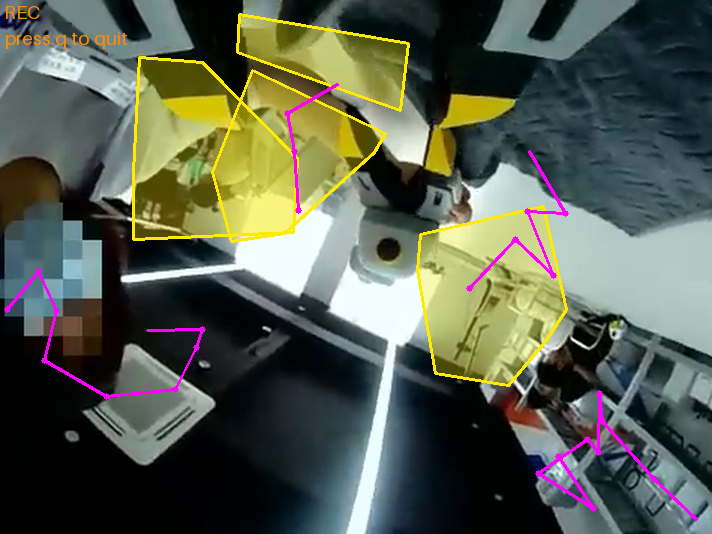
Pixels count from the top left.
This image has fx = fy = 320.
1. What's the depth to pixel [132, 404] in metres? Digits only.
1.51
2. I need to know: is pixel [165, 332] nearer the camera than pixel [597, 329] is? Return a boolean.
False
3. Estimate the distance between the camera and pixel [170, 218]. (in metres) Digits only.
2.37
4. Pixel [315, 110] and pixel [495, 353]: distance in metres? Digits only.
6.05
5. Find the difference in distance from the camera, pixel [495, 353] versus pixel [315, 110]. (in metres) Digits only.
5.09
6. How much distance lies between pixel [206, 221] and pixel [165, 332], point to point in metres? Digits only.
3.08
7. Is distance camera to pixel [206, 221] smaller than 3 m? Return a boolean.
False
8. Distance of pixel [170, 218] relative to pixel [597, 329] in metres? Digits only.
3.06
